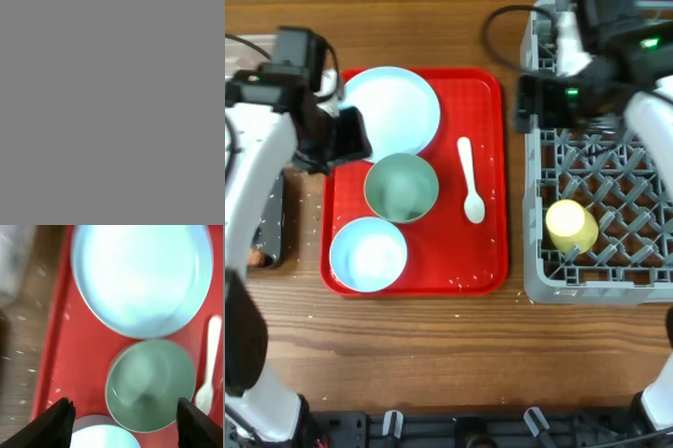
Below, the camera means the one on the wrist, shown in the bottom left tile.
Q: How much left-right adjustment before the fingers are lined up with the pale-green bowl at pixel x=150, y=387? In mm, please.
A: From here, 35 millimetres right.
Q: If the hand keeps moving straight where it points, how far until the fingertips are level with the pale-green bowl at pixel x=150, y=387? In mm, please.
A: About 159 millimetres along the axis.
